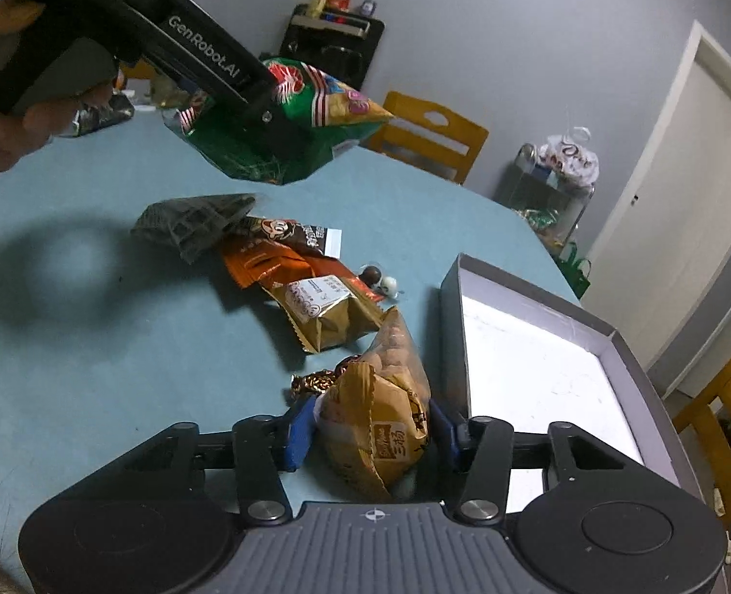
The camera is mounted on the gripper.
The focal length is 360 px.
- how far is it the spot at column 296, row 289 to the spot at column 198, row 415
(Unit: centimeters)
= 9.1
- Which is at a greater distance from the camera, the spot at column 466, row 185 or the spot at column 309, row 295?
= spot at column 466, row 185
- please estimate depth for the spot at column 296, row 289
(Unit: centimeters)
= 20.8
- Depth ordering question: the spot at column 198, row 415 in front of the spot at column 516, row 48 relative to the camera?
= yep
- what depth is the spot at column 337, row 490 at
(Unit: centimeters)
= 13.4
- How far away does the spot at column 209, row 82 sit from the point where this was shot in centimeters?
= 10.5
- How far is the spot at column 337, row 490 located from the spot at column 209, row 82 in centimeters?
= 16.6
